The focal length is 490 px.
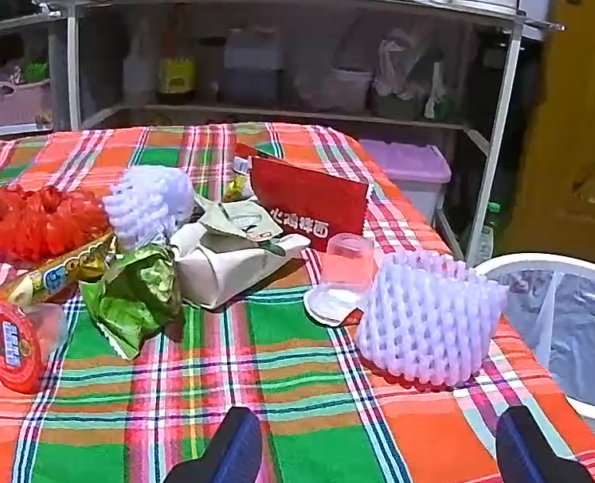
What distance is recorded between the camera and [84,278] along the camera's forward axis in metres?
0.292

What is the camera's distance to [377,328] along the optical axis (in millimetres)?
233

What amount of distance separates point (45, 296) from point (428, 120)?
1.204 m

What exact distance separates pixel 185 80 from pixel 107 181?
0.942 metres

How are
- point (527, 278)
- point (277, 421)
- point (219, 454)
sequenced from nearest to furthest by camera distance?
point (219, 454) < point (277, 421) < point (527, 278)

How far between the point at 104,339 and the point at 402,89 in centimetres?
118.2

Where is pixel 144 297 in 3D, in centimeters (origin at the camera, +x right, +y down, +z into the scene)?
(-8.5, 2.9, 26.1)

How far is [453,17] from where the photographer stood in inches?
38.52

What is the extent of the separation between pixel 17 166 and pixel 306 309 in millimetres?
428

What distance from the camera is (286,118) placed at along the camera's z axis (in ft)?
4.438

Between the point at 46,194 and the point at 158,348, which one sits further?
the point at 46,194

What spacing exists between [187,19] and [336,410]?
131.3 centimetres

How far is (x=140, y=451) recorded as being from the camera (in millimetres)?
191

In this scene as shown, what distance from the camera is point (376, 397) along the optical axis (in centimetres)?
22.4

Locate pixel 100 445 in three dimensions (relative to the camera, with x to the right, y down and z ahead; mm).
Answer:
(-90, 86, 191)

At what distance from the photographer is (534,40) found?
1157 millimetres

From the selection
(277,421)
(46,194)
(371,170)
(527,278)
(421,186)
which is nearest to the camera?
(277,421)

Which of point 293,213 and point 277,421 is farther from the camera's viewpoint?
point 293,213

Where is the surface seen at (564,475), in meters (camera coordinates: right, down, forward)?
(0.051, 0.045, 0.077)

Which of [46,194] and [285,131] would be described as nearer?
[46,194]

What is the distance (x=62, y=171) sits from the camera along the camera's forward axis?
0.489 meters

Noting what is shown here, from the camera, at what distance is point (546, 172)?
1162 millimetres

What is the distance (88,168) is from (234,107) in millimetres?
883
